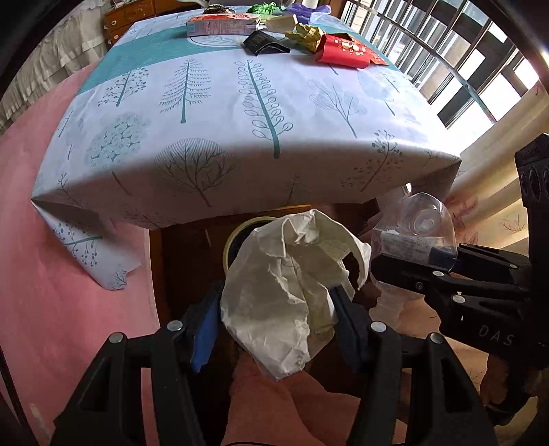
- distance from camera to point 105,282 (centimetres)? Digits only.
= 26.9
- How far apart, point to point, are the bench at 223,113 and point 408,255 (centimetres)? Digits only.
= 21.0
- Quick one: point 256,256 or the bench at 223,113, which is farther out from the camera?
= bench at 223,113
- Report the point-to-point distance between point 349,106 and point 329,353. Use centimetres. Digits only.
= 82.8
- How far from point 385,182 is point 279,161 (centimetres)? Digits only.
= 18.1
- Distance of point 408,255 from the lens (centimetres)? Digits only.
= 12.8
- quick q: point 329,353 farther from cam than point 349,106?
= Yes.
